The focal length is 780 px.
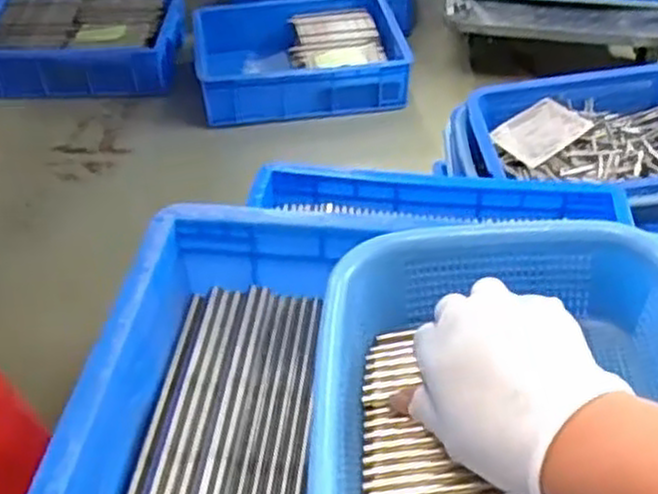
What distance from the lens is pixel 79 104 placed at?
160.3 cm

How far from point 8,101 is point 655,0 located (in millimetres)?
1269

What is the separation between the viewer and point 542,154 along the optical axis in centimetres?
100.7

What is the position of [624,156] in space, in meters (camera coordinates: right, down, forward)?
(0.379, -0.116, 0.991)

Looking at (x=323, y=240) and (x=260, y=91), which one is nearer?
(x=323, y=240)

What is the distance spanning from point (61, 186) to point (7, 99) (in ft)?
1.10

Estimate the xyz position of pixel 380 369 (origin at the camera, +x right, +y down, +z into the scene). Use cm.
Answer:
(3.1, 7.5, 47.7)

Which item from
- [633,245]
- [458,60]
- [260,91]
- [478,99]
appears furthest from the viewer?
[458,60]

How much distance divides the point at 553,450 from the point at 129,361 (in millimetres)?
238

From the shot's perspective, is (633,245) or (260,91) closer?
(633,245)

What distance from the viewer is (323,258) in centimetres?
52.0

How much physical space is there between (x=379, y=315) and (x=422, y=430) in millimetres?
86

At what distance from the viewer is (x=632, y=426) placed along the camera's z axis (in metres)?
0.34

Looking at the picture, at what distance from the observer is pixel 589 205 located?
0.85 m

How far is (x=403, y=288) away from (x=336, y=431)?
128 mm

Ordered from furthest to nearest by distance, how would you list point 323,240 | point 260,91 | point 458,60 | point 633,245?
point 458,60, point 260,91, point 323,240, point 633,245

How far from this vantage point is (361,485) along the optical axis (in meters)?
0.42

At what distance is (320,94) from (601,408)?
116.2cm

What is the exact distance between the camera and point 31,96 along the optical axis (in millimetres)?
1581

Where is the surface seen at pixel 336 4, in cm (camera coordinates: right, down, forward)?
(1.6, -50.5, 161.4)

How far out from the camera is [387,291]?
1.638 ft

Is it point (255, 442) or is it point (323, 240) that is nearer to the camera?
point (255, 442)

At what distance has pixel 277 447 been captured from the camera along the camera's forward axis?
46.2cm
